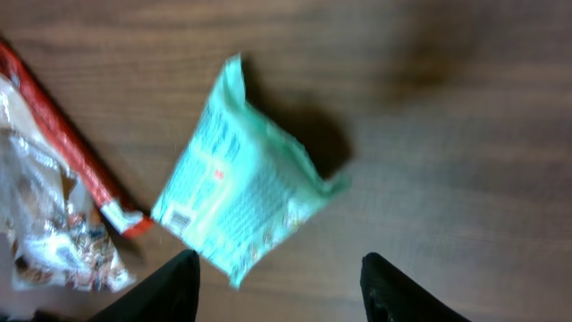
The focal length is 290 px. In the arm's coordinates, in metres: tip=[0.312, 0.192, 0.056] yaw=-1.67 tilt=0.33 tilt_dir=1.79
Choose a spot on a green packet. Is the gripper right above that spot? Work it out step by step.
Green packet: at (247, 189)
Going straight down, the gripper lands at: (309, 200)
Error right in the picture ≈ -0.032 m
Error up in the picture ≈ -0.004 m
Picture right, in the arm's axes = (cos(yaw), sin(yaw)) = (cos(-1.67), sin(-1.67)) = (-0.099, -0.995)
Picture up, in the arm's axes = (-sin(yaw), cos(yaw)) = (0.995, -0.099)
Move = error right × picture right + error up × picture up = -0.032 × (-0.099, -0.995) + (-0.004) × (0.995, -0.099) = (-0.001, 0.032) m
Goal = tip + move = (0.312, 0.192) + (-0.001, 0.032) = (0.311, 0.224) m
Distance to move = √((-0.001)² + 0.032²) = 0.032 m
Lined up (within 0.02 m)? 0.032 ≥ 0.02, so no
